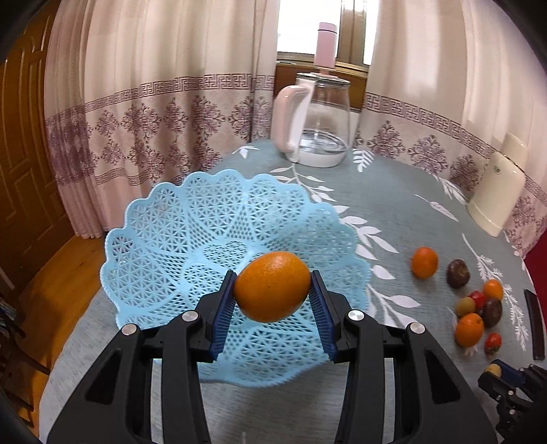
Query: Distance of point (387, 184) from the lens?
Result: Point (387, 184) sits about 38.1 cm away.
Query: Let me know the depth of the pale blue plastic lattice basket at (191, 236).
Result: It's roughly 21.4 cm from the lens.
Query: Which of these is closer to the viewer: point (326, 165) or point (385, 251)?
Result: Point (385, 251).
Query: What is the distance between the camera and point (270, 87)?
Result: Around 53.5 cm.
Query: Length of the straight line joining point (237, 252) and the pale blue plastic lattice basket at (191, 236)?
Result: About 5.2 cm.
Query: Is point (237, 252) less than 10 cm out from the lens? Return a boolean.
Result: false
Query: Of the two, point (438, 140) and point (133, 329), which one is farther back?
Result: Point (438, 140) lies farther out.
Query: How far would I have to move to get from point (385, 251) to point (133, 329) in a straight line?
Result: About 27.0 cm.
